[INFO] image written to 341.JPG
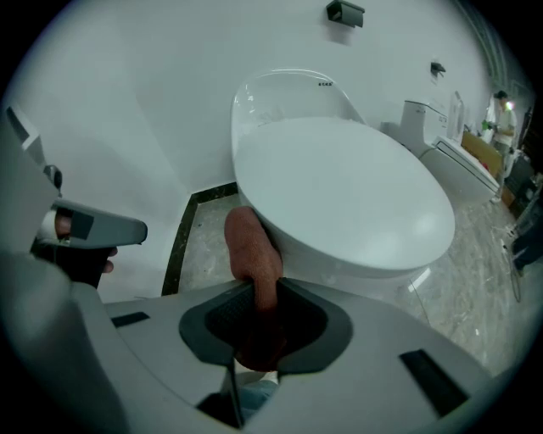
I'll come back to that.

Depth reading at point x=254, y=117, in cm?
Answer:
33.4
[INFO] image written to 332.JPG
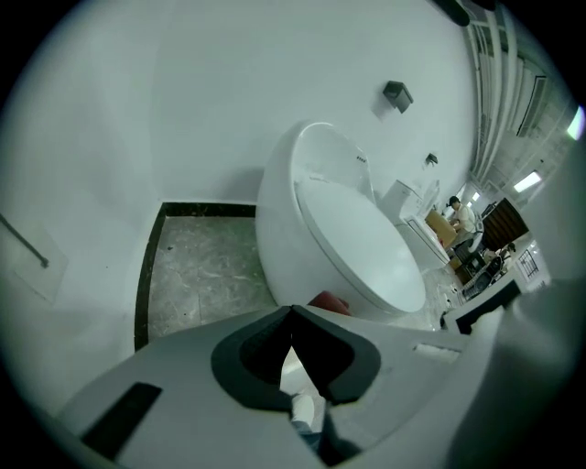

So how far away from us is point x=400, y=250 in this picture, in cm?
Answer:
30.4
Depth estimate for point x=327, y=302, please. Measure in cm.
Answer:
18.5
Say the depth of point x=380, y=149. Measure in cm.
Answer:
81.9
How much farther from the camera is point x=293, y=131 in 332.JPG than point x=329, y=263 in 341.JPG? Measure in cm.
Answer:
24.3
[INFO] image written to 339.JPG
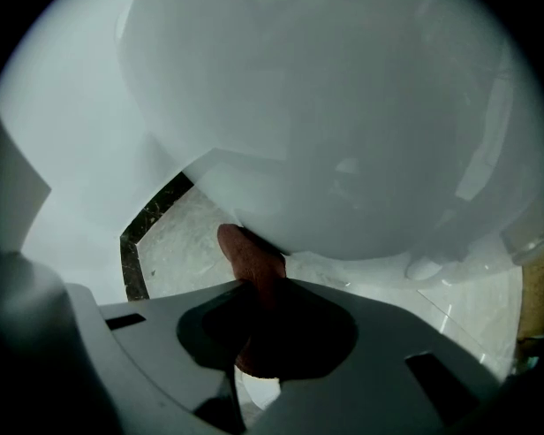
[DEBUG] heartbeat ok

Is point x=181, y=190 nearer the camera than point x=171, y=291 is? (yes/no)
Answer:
no
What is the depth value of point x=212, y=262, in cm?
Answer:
38.3
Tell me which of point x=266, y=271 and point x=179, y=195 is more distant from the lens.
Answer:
point x=179, y=195
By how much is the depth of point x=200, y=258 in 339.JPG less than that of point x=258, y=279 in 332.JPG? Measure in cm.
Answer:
19.6
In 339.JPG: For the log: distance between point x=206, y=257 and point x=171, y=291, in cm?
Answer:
17.7
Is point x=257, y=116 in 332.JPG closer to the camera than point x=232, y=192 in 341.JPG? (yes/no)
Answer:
yes
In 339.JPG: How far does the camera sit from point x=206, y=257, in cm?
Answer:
39.4
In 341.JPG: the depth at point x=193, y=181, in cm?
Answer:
77.2
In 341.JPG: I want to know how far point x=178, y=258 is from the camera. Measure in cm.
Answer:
54.4
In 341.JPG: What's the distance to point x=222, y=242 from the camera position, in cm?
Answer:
62.2
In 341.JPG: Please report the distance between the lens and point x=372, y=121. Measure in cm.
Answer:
63.2
